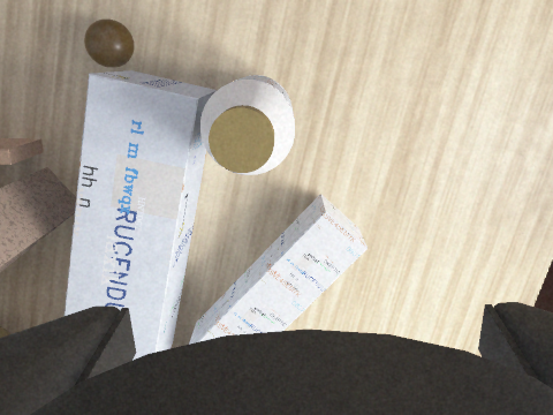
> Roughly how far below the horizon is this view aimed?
~73 deg.
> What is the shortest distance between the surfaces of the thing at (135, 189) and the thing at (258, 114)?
~0.5 cm.
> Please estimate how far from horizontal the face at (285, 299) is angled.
~0 deg.
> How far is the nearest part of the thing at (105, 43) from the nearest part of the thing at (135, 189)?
~0.4 cm.
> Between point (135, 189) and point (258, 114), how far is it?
~10.4 cm.
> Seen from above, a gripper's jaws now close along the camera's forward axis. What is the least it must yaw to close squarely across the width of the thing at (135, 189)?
~78 deg.
